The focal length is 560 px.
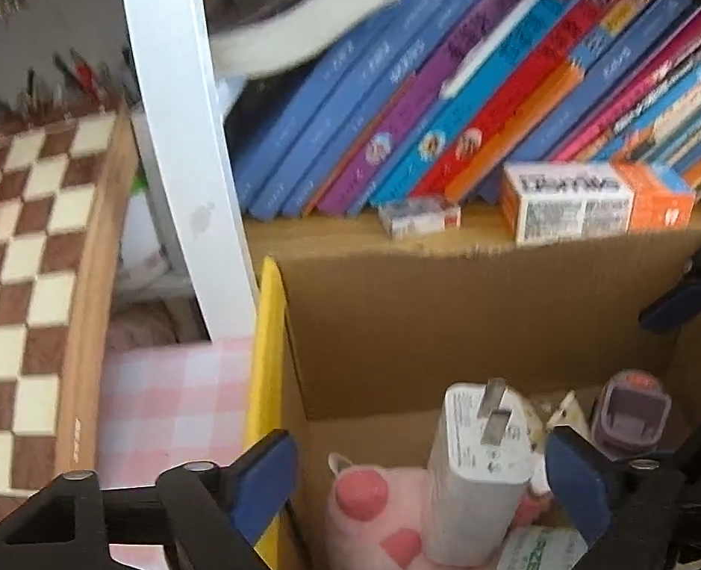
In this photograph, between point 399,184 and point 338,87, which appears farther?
point 399,184

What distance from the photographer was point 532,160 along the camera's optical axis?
1.345 ft

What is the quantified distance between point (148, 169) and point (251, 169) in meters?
0.080

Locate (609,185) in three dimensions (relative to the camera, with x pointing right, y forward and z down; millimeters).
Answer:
(187, 372, -74)

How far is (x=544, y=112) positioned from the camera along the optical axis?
1.256 feet

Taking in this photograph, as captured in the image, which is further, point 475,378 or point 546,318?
point 475,378

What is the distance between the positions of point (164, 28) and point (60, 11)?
1.220 feet

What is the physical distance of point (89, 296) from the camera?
12.06 inches

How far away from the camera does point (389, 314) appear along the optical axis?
279 millimetres

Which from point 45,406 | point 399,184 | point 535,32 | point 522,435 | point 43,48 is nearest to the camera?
point 522,435

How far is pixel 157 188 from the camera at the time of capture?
41.1 cm

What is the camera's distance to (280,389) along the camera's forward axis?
0.220m

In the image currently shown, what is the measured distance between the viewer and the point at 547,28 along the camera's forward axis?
1.150ft

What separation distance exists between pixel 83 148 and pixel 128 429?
189 millimetres

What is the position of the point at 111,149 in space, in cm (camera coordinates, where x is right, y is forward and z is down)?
(-16.3, 34.5, -9.1)

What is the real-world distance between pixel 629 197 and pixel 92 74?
496mm

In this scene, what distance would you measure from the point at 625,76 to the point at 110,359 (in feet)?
1.442

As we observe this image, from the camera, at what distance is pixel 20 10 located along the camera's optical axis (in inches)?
19.90

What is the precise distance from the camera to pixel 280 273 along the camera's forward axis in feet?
0.863

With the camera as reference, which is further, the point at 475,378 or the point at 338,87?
the point at 338,87

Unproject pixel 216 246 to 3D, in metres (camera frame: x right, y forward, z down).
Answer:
(-0.086, 0.351, -0.024)

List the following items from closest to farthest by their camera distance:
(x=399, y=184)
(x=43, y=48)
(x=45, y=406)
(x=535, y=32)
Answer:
(x=45, y=406) → (x=535, y=32) → (x=399, y=184) → (x=43, y=48)

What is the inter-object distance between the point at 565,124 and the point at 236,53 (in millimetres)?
247
